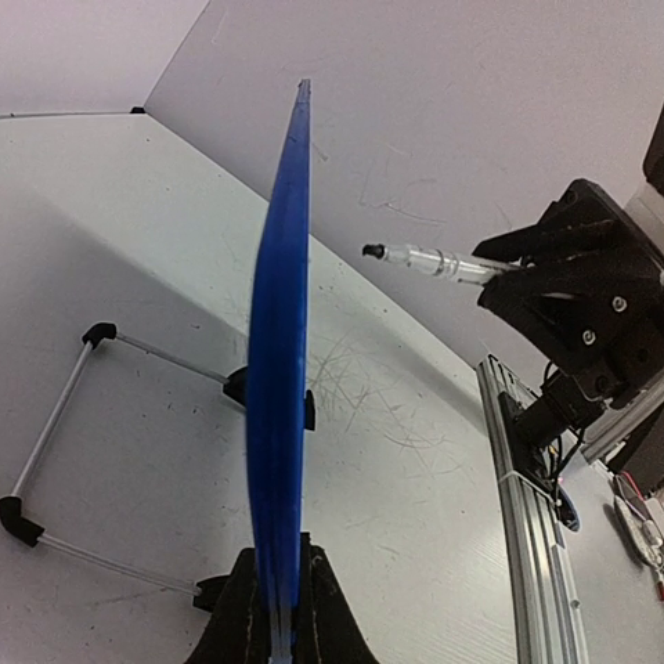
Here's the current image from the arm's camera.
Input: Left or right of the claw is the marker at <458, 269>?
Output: Right, that's it.
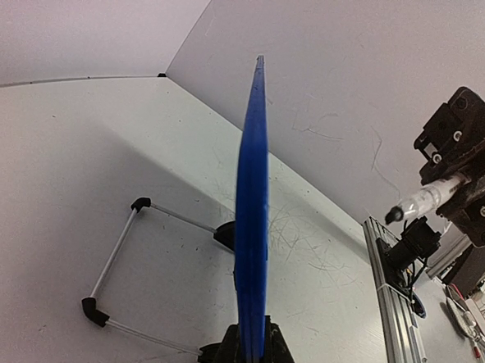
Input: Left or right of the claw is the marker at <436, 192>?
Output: Right, that's it.
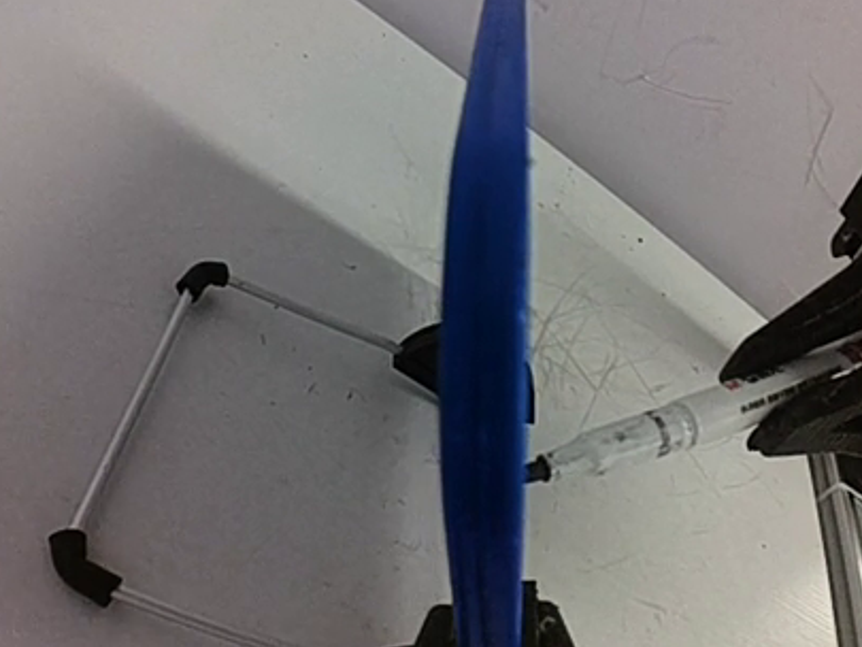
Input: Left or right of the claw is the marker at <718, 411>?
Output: Right, that's it.
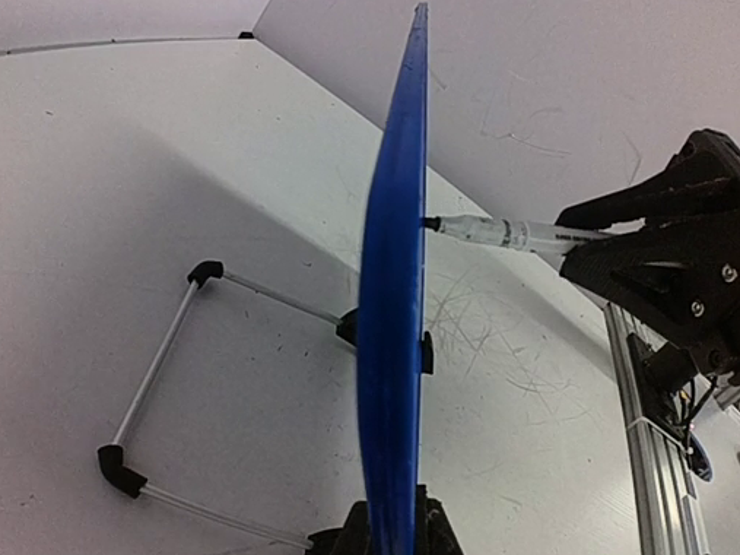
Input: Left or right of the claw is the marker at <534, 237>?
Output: Right, that's it.
